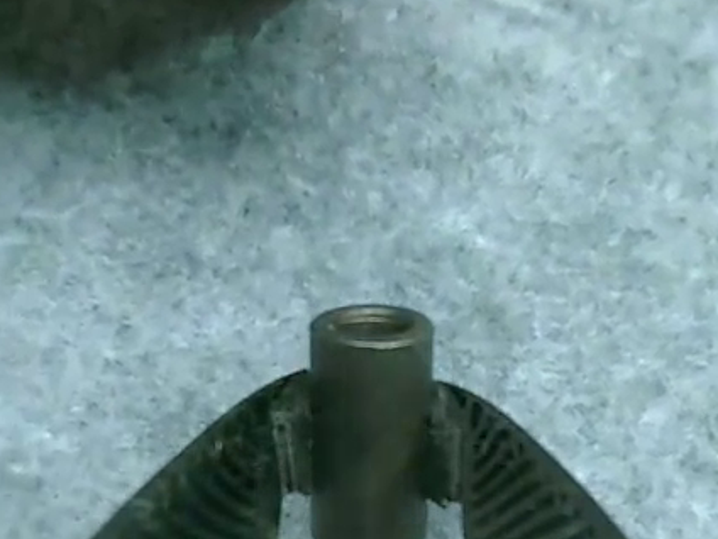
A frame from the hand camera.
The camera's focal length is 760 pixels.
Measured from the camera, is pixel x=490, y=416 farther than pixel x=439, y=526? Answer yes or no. no
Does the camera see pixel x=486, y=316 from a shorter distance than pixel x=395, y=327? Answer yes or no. no
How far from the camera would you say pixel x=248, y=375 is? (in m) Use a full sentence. Relative to the camera, pixel x=248, y=375 sits at a depth of 0.146 m.
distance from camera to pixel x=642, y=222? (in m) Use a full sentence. Pixel x=642, y=222 sits 0.133 m from the camera.
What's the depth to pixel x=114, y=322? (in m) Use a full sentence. From the lens, pixel x=114, y=322 is about 0.148 m away.
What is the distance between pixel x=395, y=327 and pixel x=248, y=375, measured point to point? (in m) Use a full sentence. The 3D distance between pixel x=395, y=327 and pixel x=248, y=375 comes to 0.044 m.
